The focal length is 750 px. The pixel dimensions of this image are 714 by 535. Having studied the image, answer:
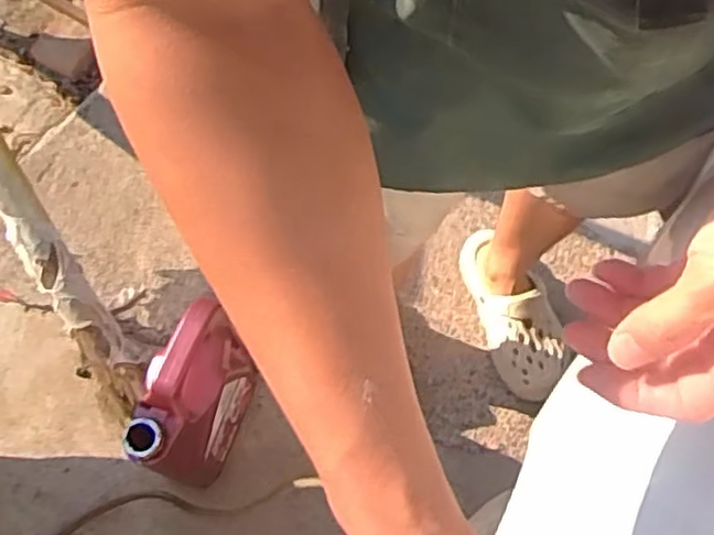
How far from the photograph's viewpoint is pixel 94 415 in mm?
1187

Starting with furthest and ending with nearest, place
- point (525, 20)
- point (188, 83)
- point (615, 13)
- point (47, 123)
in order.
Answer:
point (47, 123)
point (525, 20)
point (615, 13)
point (188, 83)

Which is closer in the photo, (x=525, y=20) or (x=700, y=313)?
(x=700, y=313)

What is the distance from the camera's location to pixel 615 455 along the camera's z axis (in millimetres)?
766

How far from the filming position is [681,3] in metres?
0.36

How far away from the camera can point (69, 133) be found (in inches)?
51.99

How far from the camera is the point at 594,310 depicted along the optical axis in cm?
34.4

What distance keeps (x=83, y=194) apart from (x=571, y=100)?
100.8cm

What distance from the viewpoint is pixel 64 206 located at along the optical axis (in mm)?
1285

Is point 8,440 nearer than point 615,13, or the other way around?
point 615,13

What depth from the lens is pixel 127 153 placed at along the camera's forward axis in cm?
133.4

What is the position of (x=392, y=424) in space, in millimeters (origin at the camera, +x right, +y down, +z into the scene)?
(14, 61, 293)

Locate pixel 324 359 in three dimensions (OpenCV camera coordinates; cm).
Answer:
(-1.2, 3.5, 28.8)

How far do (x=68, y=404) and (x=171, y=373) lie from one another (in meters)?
0.38

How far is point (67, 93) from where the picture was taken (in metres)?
1.45

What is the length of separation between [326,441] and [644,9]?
0.839ft

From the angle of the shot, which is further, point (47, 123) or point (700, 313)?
point (47, 123)

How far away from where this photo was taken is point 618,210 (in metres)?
0.89

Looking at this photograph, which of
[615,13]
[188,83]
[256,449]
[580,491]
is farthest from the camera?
[256,449]

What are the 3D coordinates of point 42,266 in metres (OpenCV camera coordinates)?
(-0.455, -0.001, 1.088)

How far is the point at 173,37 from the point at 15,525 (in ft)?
3.46

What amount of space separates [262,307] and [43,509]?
1001 millimetres

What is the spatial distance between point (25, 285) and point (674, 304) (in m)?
1.17
